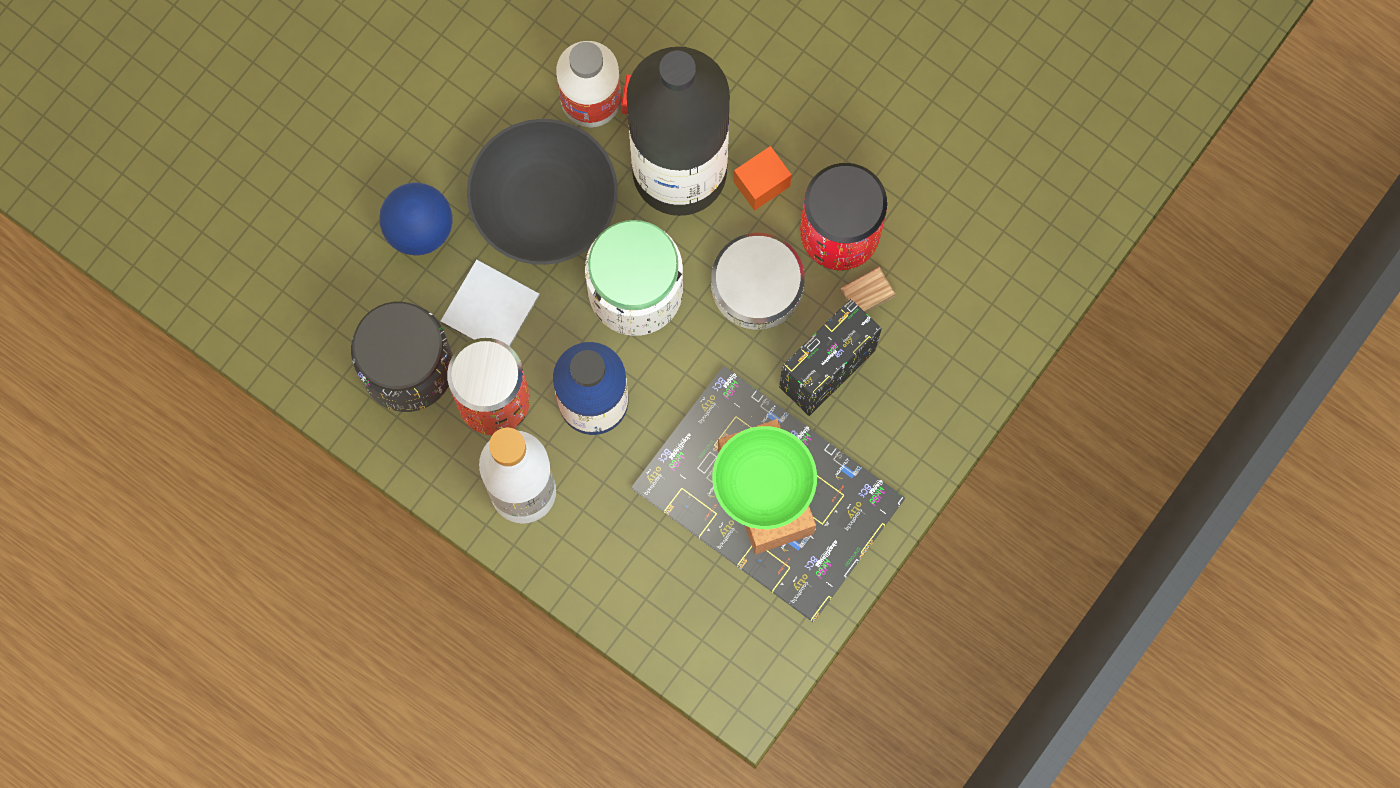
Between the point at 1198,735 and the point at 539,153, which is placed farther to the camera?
the point at 1198,735

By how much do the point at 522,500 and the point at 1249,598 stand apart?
1188mm

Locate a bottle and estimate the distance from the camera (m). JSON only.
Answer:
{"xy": [589, 83], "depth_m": 2.652}

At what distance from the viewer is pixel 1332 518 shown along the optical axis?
344.8cm

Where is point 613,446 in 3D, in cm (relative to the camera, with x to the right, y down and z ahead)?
(-7.9, 4.8, 269.1)

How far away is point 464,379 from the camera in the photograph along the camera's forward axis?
8.460 ft

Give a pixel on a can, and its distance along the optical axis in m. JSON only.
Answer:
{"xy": [757, 281], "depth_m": 2.685}

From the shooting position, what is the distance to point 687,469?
2675 millimetres

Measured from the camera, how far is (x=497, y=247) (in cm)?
268.8

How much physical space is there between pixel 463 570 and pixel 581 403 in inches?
35.09

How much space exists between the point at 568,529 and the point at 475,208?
0.306 m

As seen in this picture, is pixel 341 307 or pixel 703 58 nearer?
pixel 703 58

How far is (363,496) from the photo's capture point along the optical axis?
3.452 meters

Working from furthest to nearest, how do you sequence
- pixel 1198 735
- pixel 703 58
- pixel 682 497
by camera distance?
pixel 1198 735 > pixel 682 497 > pixel 703 58

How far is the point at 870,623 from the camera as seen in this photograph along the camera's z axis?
11.233 feet

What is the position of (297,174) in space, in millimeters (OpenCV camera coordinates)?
(-373, -203, 2741)

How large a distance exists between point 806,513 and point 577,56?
0.455 metres

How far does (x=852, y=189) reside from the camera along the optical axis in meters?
2.625

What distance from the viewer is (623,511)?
8.791 feet
